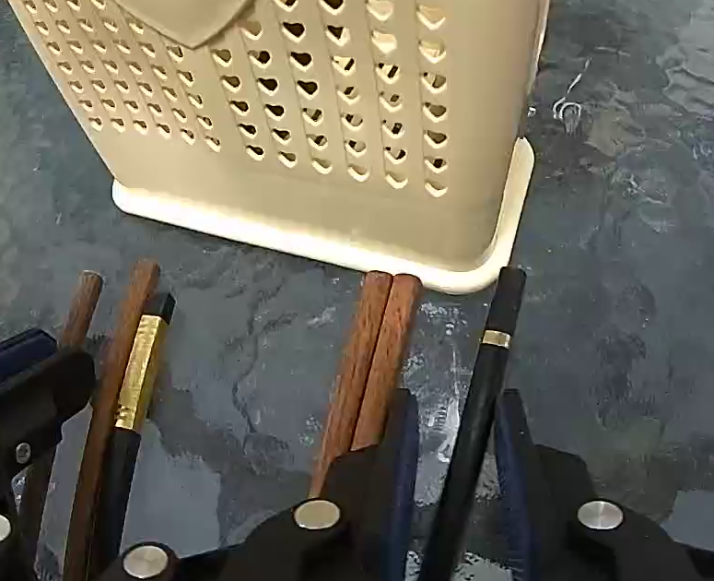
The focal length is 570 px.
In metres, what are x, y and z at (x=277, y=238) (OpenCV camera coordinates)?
(-0.023, -0.015, 0.160)

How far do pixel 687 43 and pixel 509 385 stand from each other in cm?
18.0

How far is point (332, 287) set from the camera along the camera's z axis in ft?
0.513

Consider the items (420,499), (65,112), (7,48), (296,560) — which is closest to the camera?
(296,560)

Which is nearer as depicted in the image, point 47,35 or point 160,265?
point 47,35

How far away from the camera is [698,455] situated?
0.117 meters

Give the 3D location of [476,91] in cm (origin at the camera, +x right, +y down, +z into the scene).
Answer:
(2.0, -3.5, 9.4)

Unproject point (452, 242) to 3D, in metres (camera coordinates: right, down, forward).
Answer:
(0.023, -0.012, 0.136)

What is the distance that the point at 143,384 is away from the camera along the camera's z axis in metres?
0.143

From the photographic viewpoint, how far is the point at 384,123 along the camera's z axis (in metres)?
0.110

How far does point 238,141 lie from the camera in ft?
0.426

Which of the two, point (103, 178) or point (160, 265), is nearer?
point (160, 265)

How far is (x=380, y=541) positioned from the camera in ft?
0.253

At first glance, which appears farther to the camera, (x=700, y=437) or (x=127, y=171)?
(x=127, y=171)

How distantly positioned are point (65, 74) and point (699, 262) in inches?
7.39

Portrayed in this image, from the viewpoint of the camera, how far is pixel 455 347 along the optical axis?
0.142m

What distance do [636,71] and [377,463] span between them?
0.184 meters

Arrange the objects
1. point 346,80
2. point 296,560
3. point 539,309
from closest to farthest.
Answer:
point 296,560 < point 346,80 < point 539,309

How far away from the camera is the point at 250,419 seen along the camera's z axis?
0.140m

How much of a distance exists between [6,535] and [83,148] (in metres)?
0.171

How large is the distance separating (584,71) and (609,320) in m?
0.109

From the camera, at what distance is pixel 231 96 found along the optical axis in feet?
0.382

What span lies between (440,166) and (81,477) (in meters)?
0.117
